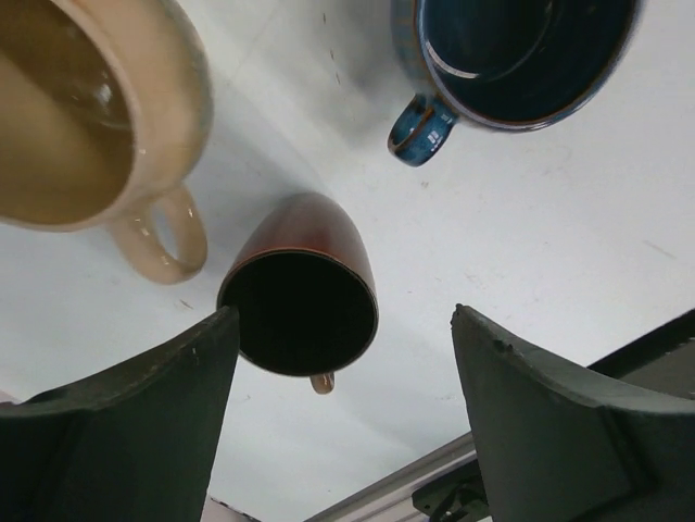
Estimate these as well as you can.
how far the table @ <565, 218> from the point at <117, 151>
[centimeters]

24.5 cm

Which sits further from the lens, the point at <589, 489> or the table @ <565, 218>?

the table @ <565, 218>

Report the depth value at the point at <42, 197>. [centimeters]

16.3 cm

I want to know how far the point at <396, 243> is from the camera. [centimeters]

25.6 cm

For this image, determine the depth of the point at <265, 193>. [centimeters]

23.8 cm

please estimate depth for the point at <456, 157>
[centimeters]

22.8 cm

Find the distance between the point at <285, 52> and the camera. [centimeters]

20.1 cm

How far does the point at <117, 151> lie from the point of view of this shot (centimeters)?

20.6 cm

